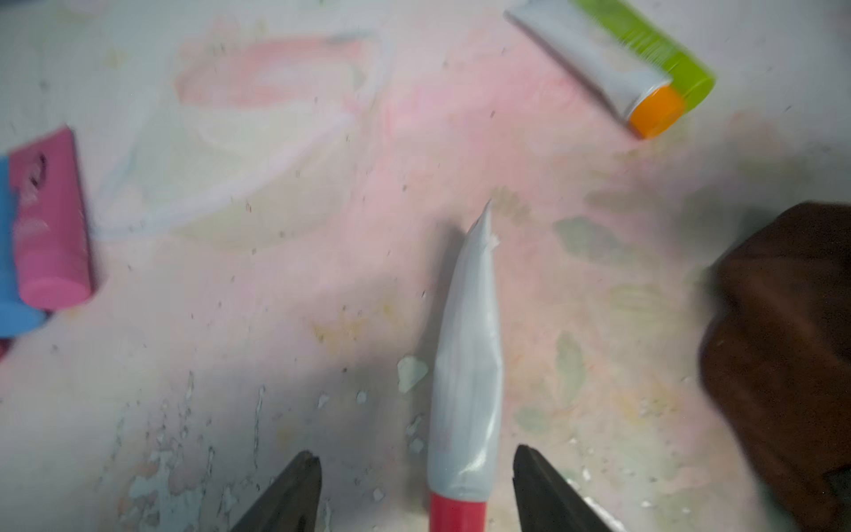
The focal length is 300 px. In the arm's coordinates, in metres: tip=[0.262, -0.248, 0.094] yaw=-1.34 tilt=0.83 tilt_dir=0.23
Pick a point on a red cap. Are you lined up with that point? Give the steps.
Red cap: pixel (453, 516)
Where the gripper would land, going straight down: (418, 425)
Error right in the image ~ 0.017 m
Error up in the image ~ -0.034 m
Image right, in the arm's axes = (cos(yaw), sin(yaw)) = (cos(-1.34), sin(-1.34)) = (0.229, -0.973)
Image up, in the arm's axes = (-sin(yaw), cos(yaw)) = (0.973, 0.229)
Move = error right * image right + error up * image up = 0.017 * (0.229, -0.973) + (-0.034) * (0.973, 0.229) = (-0.029, -0.024) m
Target = tip + move = (0.262, -0.248) + (-0.029, -0.024) = (0.233, -0.272) m
Length of the move = sqrt((-0.029)**2 + (-0.024)**2) = 0.038 m
Lined up (within 0.02 m)? 0.038 >= 0.02, so no
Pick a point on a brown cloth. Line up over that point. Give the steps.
Brown cloth: pixel (763, 396)
Where the gripper would land, going straight down: (418, 425)
Error right in the image ~ 0.185 m
Error up in the image ~ 0.014 m
Image right, in the arm's axes = (cos(yaw), sin(yaw)) = (cos(-1.34), sin(-1.34)) = (0.229, -0.973)
Image up, in the arm's axes = (-sin(yaw), cos(yaw)) = (0.973, 0.229)
Move = error right * image right + error up * image up = 0.185 * (0.229, -0.973) + 0.014 * (0.973, 0.229) = (0.056, -0.177) m
Target = tip + move = (0.262, -0.248) + (0.056, -0.177) = (0.318, -0.425) m
Length of the move = sqrt(0.056**2 + (-0.177)**2) = 0.186 m
Lined up before moving (within 0.02 m)? 0.186 >= 0.02, so no
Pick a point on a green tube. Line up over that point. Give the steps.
Green tube: pixel (651, 45)
Where the gripper would land, going straight down: (418, 425)
Error right in the image ~ 0.177 m
Error up in the image ~ 0.247 m
Image right, in the arm's axes = (cos(yaw), sin(yaw)) = (cos(-1.34), sin(-1.34)) = (0.229, -0.973)
Image up, in the arm's axes = (-sin(yaw), cos(yaw)) = (0.973, 0.229)
Move = error right * image right + error up * image up = 0.177 * (0.229, -0.973) + 0.247 * (0.973, 0.229) = (0.281, -0.116) m
Target = tip + move = (0.262, -0.248) + (0.281, -0.116) = (0.543, -0.364) m
Length of the move = sqrt(0.281**2 + (-0.116)**2) = 0.304 m
Lined up before moving (within 0.02 m)? 0.304 >= 0.02, so no
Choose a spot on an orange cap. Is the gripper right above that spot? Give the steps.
Orange cap: pixel (660, 109)
Where the gripper would land, going straight down: (418, 425)
Error right in the image ~ 0.170 m
Error up in the image ~ 0.189 m
Image right, in the arm's axes = (cos(yaw), sin(yaw)) = (cos(-1.34), sin(-1.34)) = (0.229, -0.973)
Image up, in the arm's axes = (-sin(yaw), cos(yaw)) = (0.973, 0.229)
Move = error right * image right + error up * image up = 0.170 * (0.229, -0.973) + 0.189 * (0.973, 0.229) = (0.223, -0.122) m
Target = tip + move = (0.262, -0.248) + (0.223, -0.122) = (0.485, -0.370) m
Length of the move = sqrt(0.223**2 + (-0.122)**2) = 0.254 m
Lined up (within 0.02 m)? 0.254 >= 0.02, so no
